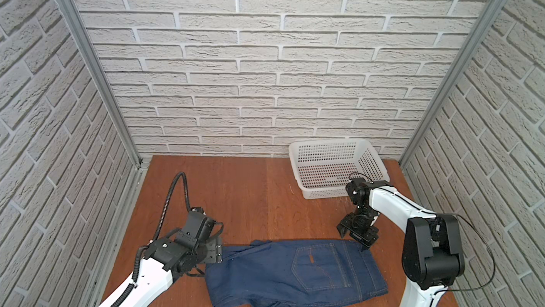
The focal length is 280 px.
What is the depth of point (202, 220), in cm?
60.5
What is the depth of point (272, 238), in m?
1.00
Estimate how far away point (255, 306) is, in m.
0.82
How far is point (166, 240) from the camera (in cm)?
56.8
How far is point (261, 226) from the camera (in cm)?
102.4
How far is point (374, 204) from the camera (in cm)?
71.7
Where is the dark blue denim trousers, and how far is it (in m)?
(263, 277), 0.879 m
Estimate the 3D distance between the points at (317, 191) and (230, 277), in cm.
45.4
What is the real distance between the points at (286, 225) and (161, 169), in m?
0.60
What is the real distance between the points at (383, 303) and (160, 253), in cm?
70.0
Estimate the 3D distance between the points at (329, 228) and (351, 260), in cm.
15.3
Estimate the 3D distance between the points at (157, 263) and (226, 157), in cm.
79.1
